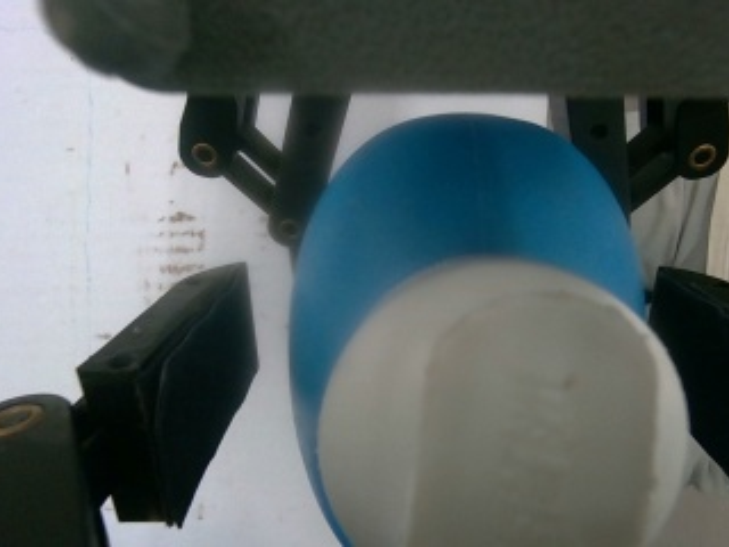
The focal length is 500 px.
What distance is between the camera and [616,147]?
3.07 inches

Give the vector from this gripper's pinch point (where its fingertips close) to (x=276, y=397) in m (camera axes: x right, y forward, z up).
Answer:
(-0.077, 0.226, -0.076)

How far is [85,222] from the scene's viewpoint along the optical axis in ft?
1.120

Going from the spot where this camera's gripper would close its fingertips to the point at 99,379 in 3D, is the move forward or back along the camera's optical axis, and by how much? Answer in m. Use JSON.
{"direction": "back", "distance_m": 0.033}

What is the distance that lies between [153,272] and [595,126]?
0.317 m

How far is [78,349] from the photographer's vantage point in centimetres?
34.5

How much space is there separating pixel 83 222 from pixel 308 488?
0.234 m

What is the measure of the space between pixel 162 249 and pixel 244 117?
0.923 feet

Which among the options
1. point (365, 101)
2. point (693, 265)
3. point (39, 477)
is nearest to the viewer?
point (39, 477)

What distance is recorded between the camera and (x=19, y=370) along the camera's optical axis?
34.8 cm

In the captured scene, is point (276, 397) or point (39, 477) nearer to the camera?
point (39, 477)

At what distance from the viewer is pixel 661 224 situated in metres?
0.435

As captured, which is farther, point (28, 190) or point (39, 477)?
point (28, 190)

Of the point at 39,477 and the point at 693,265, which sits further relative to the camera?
the point at 693,265

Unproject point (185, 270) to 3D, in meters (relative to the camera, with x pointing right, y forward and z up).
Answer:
(-0.118, 0.339, 0.002)

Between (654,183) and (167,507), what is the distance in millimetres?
102

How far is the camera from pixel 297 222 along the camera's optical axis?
0.293 feet

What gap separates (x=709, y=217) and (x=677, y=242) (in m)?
0.035

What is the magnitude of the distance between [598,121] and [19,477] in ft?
0.318

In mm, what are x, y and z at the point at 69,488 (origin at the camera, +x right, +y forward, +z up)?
(-37, 65, -27)

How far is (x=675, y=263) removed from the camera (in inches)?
17.76

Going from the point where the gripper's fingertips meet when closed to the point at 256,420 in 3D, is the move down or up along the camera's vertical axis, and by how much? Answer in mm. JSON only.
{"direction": "down", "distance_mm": 92}

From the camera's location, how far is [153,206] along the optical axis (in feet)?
1.110

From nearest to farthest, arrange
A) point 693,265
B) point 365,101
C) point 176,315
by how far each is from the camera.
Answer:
1. point 176,315
2. point 365,101
3. point 693,265

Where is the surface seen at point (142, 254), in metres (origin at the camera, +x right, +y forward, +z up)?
(-0.147, 0.340, 0.013)

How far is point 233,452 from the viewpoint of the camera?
1.122 feet

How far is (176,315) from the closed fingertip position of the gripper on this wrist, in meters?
0.056
